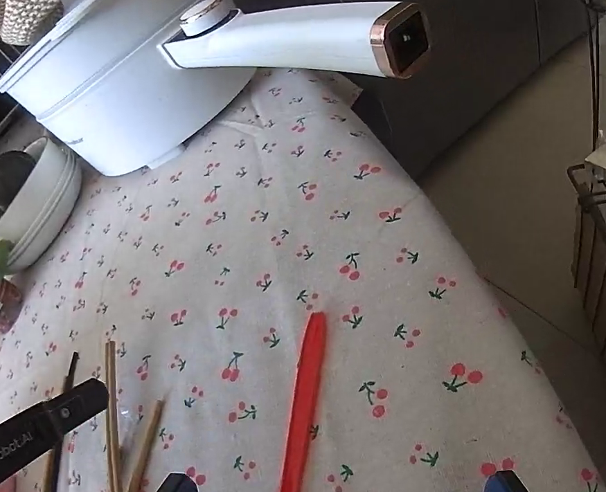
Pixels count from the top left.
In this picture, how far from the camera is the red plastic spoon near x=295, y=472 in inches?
7.0 inches
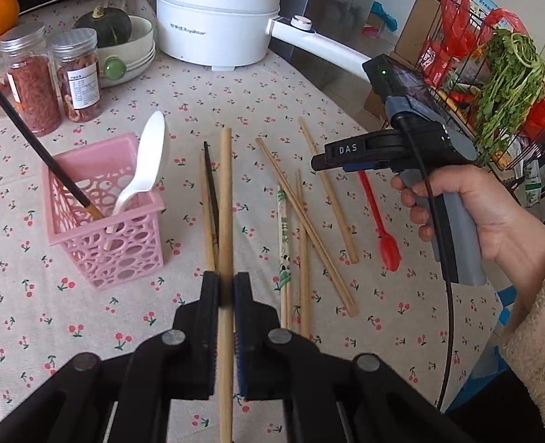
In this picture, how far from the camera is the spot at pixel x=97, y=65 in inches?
10.5 inches
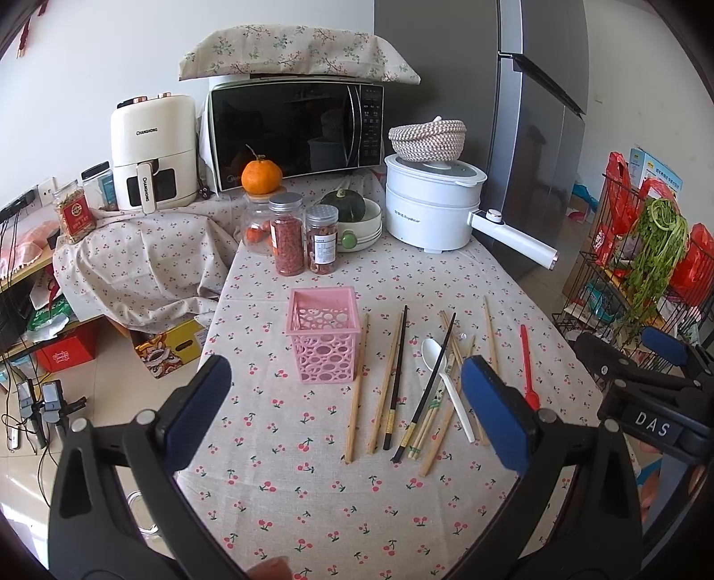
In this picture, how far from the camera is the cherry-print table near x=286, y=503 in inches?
8.0 inches
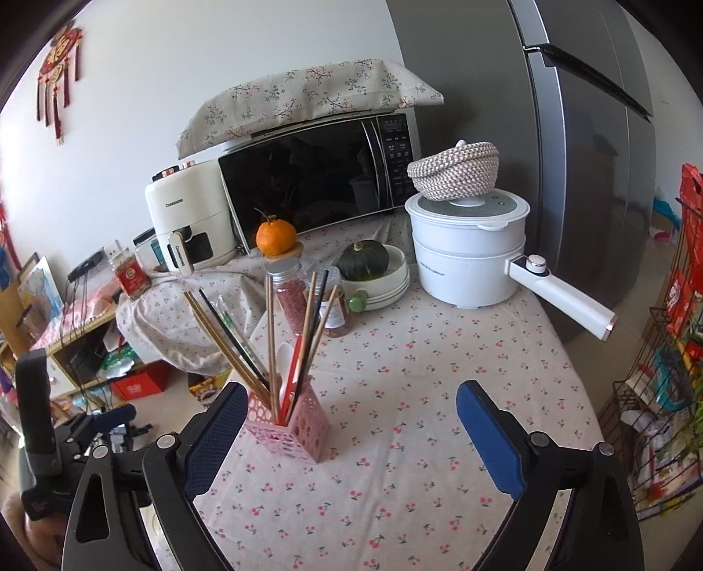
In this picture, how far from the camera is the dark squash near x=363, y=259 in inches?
19.8 inches
